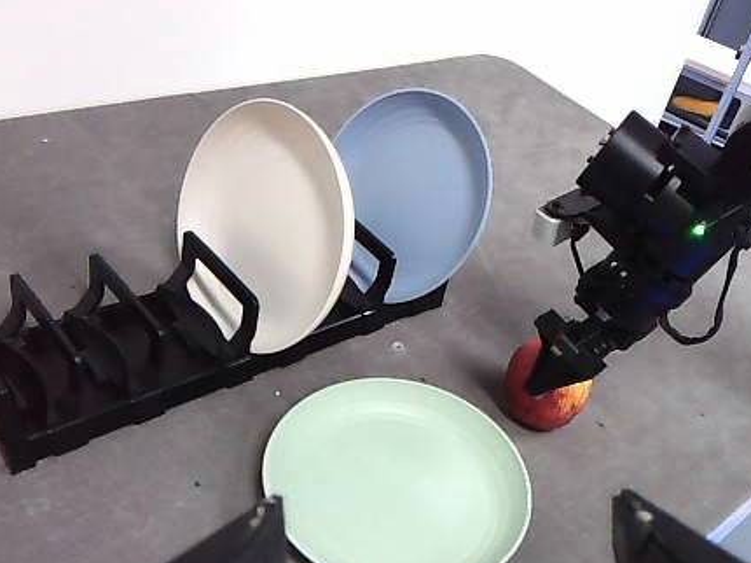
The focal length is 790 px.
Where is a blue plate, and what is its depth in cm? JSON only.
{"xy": [413, 149], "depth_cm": 74.2}
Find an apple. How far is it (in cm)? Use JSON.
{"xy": [552, 410], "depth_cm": 66.6}
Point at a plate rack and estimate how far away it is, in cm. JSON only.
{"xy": [56, 383], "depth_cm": 58.0}
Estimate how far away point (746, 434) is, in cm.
74.8
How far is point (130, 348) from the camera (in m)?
0.627
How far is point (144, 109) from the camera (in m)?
0.920
